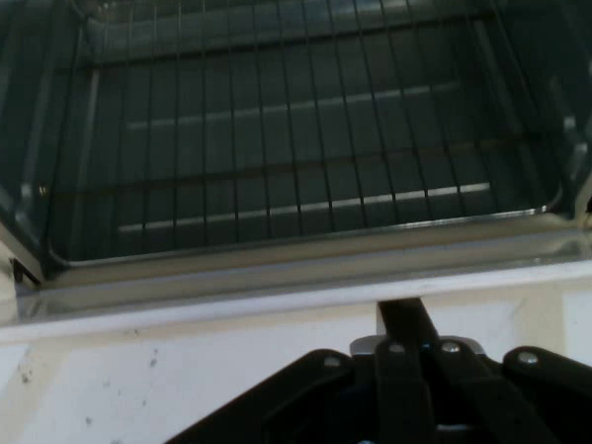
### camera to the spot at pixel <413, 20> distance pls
582 millimetres

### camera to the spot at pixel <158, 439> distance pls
405 millimetres

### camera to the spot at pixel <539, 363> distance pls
131 millimetres

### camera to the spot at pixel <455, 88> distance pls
532 millimetres

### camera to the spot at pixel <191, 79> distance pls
572 millimetres

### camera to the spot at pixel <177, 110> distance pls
553 millimetres

